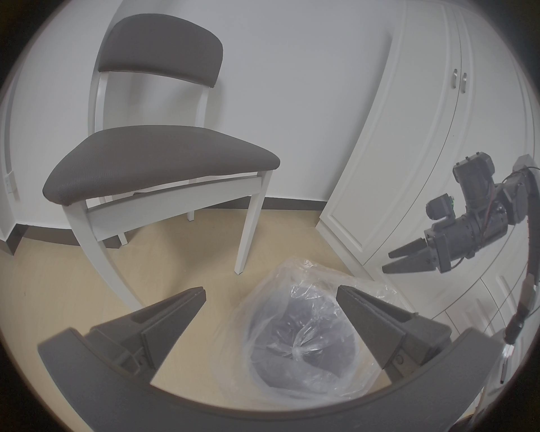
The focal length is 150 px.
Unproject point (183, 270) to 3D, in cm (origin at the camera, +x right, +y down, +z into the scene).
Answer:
(-31.2, 19.5, 46.5)

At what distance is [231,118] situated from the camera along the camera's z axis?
56.7 cm

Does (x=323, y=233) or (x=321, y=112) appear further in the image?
(x=323, y=233)

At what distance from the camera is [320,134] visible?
2.526 feet

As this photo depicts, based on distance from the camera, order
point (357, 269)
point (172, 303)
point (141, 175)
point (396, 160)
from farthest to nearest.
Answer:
1. point (357, 269)
2. point (396, 160)
3. point (141, 175)
4. point (172, 303)

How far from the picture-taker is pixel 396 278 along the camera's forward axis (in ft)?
1.535

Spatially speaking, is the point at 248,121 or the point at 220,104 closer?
the point at 220,104

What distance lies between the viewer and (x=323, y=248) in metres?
0.812

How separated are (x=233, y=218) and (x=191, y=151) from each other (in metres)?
0.635

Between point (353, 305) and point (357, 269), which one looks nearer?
point (353, 305)

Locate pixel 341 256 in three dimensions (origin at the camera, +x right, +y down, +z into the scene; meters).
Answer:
(0.410, 0.228, 0.763)

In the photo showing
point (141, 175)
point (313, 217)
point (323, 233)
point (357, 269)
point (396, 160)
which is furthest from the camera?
point (313, 217)

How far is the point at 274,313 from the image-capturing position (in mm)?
256

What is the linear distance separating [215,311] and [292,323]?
10.00 inches

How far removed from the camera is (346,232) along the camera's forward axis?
72.3cm

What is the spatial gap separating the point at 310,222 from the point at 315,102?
0.752 m

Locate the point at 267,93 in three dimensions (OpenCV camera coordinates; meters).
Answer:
(-0.007, -0.564, 0.545)

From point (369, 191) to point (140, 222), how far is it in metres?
0.794

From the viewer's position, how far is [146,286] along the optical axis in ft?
1.193

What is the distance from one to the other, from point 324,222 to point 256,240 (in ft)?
1.464

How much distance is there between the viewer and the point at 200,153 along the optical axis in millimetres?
180

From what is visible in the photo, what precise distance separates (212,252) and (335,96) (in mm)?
1024

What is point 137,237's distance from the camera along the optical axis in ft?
1.596
